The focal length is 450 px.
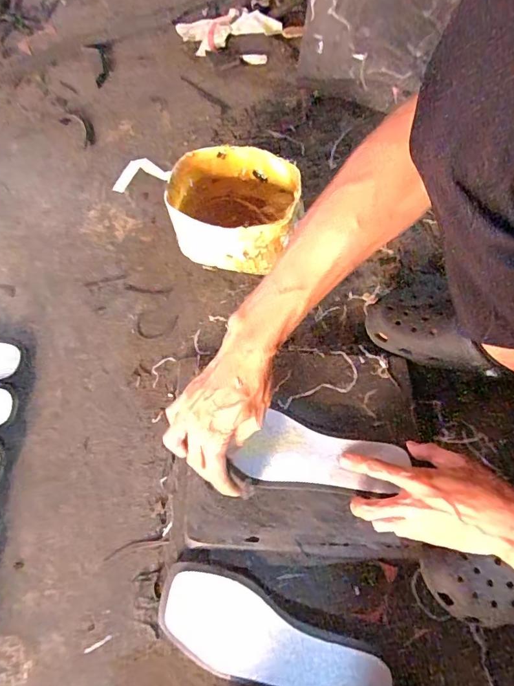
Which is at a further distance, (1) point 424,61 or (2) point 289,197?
(1) point 424,61

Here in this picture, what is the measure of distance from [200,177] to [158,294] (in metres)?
0.189

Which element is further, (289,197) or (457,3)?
(457,3)

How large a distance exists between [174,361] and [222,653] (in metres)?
0.359

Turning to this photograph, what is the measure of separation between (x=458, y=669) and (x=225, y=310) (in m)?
0.522

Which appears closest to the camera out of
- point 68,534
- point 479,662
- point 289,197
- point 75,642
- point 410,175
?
point 410,175

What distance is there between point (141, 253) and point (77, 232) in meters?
0.128

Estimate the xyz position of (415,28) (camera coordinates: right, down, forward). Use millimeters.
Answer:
(273, -534, 749)

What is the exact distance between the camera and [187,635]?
1.609 feet

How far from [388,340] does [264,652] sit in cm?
38.5

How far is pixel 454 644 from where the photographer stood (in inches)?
18.66

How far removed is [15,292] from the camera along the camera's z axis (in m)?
0.734

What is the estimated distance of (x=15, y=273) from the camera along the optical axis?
0.746 meters

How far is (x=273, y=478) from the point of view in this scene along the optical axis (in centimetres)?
52.0

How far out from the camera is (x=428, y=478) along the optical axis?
17.30 inches

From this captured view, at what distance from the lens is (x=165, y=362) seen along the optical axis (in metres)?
0.646

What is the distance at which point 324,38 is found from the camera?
798 mm

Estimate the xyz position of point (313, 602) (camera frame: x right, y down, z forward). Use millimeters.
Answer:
(66, 290, 496)

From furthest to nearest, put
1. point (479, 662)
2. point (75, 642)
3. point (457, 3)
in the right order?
point (457, 3), point (75, 642), point (479, 662)

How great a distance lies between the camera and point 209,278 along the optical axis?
0.706m

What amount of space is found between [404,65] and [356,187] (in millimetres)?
578

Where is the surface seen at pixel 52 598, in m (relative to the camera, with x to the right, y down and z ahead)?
(-0.238, 0.301, 0.532)

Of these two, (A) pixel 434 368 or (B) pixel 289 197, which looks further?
(B) pixel 289 197
